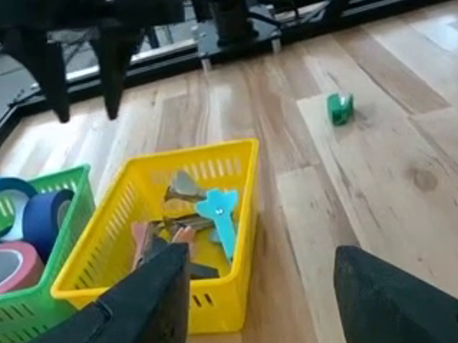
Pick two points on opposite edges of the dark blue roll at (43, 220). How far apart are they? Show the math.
True size ≈ 3.1 cm
Opposite edges: (22, 212), (59, 226)
Size in the image = √((59 − 22)² + (226 − 212)²) = 40 px
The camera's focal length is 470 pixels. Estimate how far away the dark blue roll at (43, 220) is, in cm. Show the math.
Depth = focal length × true size / size in the image = 470 × 3.1 / 40 = 36.4 cm
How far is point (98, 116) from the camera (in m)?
0.668
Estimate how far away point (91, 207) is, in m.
0.396
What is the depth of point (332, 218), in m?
0.350
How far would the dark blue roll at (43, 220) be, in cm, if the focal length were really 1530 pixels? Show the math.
Depth = focal length × true size / size in the image = 1530 × 3.1 / 40 = 118.6 cm
